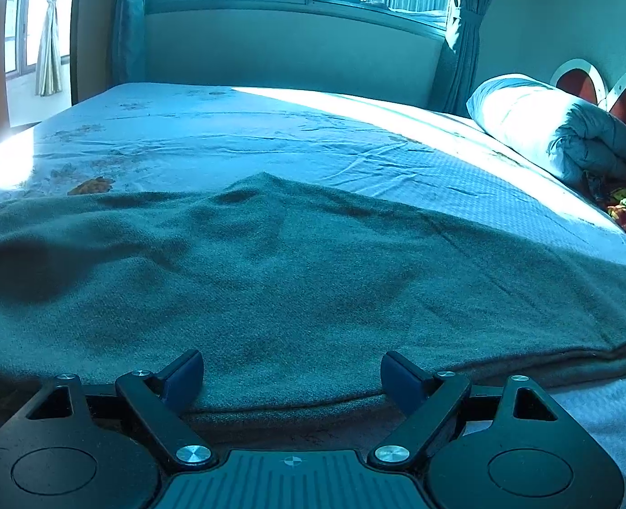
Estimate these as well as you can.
Which is the far one, the rolled quilt @ (555, 129) or the surface at (60, 404)?
A) the rolled quilt @ (555, 129)
B) the surface at (60, 404)
A
Check whether the distance from the camera to the pants @ (284, 279) is below 10cm.
A) No
B) Yes
A
camera distance: the bed @ (293, 142) less than the surface at (327, 337)?
A) No
B) Yes
A
How far from the camera would you say the surface at (295, 15) is?
A) 84.6cm
B) 53.4cm
C) 134.2cm
C
Is the surface at (310, 423) more than 9cm from where the picture was taken?
A) Yes
B) No
A
Estimate the distance that separates the bed @ (293, 142) and the rolled quilt @ (555, 129).
A) 68.8cm
B) 105.3cm
A
Can you tell how far the surface at (78, 238) is from the camera?
A) 42.8cm
B) 4.4cm
C) 20.1cm
D) 9.4cm
C
